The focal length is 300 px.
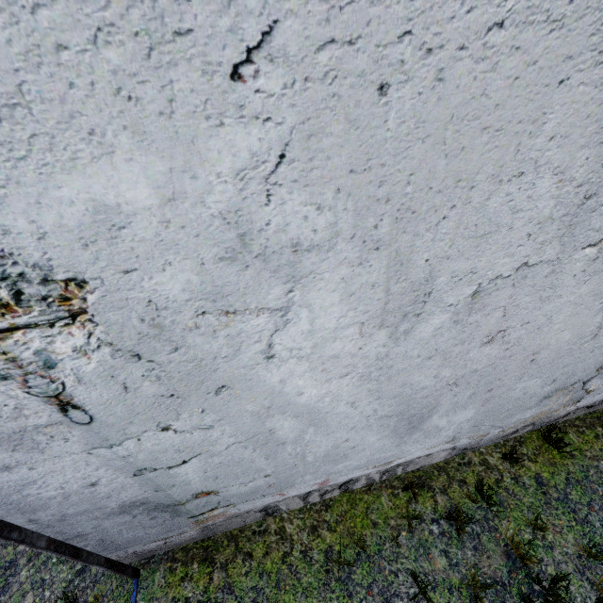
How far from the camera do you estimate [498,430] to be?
416 centimetres

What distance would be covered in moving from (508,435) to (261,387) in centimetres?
425

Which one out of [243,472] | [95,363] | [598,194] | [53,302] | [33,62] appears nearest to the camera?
[33,62]

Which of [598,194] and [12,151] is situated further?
[598,194]

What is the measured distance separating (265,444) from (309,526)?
2113 mm

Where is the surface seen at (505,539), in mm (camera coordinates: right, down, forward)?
(2491, 2905, 3682)

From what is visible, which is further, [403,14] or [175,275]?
[175,275]

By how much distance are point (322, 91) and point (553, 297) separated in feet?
7.88

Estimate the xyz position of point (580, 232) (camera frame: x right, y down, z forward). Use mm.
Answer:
(1819, -451, 1963)

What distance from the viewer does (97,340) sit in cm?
156

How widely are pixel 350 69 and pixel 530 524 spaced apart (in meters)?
5.19

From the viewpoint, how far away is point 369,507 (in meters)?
4.05

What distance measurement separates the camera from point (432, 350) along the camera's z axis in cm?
242

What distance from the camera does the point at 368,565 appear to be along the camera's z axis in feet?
11.9

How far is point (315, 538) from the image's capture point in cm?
386

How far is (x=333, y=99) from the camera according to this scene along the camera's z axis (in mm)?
1133

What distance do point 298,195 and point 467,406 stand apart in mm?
3194

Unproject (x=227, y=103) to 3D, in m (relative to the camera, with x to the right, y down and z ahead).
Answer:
(-0.26, -0.70, 1.06)

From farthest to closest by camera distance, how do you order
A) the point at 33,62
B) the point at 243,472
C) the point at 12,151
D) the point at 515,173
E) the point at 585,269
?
the point at 243,472, the point at 585,269, the point at 515,173, the point at 12,151, the point at 33,62

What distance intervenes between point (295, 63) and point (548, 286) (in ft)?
7.73

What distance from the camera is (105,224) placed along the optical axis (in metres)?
1.21

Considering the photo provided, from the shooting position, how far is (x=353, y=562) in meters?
3.41

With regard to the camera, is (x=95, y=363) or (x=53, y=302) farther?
(x=95, y=363)
